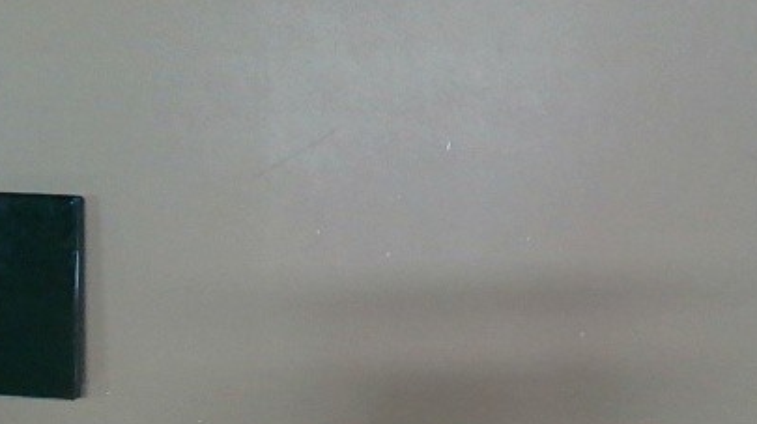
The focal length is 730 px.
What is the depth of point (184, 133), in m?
0.541
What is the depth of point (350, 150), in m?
0.544
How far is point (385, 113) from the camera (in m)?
0.542
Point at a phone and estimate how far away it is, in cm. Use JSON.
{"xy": [30, 230], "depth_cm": 53.9}
